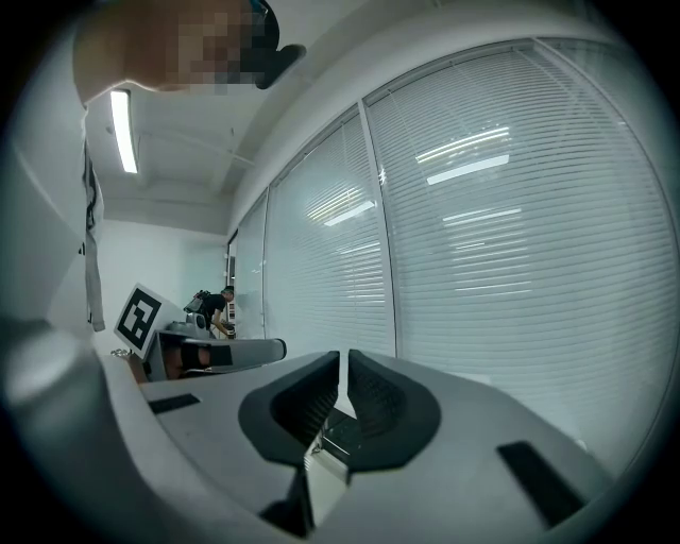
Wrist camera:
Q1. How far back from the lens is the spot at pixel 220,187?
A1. 246.3 centimetres

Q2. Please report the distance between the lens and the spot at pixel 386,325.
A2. 50.5 centimetres

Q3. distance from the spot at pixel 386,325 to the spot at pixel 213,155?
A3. 311.8 centimetres

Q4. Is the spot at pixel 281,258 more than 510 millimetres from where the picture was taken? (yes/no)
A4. Yes

